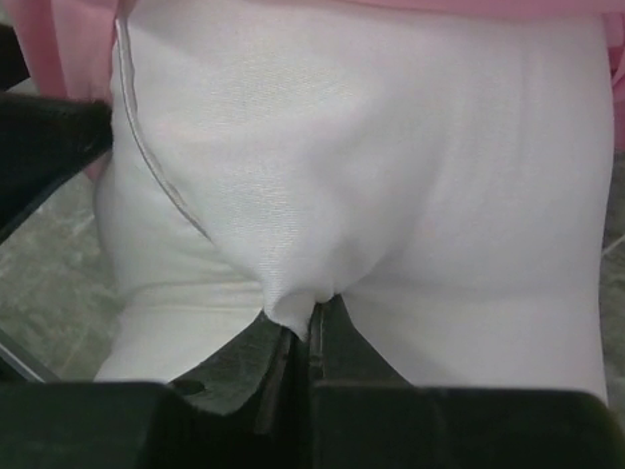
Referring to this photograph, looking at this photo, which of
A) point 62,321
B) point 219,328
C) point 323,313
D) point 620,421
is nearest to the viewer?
point 323,313

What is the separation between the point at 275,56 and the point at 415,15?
0.124ft

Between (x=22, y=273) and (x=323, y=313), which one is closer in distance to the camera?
(x=323, y=313)

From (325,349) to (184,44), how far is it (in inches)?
3.41

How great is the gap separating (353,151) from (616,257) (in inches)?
11.07

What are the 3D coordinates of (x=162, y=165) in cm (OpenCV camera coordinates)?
(-3.9, -1.8, 13.8)

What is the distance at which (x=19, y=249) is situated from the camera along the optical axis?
498mm

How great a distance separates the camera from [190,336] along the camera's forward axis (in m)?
0.146

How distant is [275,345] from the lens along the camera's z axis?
0.311ft

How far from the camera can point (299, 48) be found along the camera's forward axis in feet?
0.417

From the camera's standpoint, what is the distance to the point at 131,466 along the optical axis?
0.031 metres

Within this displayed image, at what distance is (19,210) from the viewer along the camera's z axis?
158 mm

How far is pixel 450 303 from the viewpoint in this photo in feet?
0.502

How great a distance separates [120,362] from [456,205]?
0.108m

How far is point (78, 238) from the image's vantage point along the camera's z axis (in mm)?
475

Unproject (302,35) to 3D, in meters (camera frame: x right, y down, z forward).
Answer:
(-0.002, -0.049, 0.127)

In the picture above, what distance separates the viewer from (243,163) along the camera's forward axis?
0.414 feet

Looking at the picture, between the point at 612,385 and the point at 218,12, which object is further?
the point at 612,385

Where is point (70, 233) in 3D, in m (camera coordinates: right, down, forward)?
(-0.218, -0.001, 0.478)

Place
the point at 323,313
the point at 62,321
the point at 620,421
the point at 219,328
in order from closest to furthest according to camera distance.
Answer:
the point at 323,313 → the point at 219,328 → the point at 620,421 → the point at 62,321

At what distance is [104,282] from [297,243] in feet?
1.267

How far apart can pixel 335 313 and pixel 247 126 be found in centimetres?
5.0

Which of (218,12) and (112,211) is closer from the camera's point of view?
(218,12)
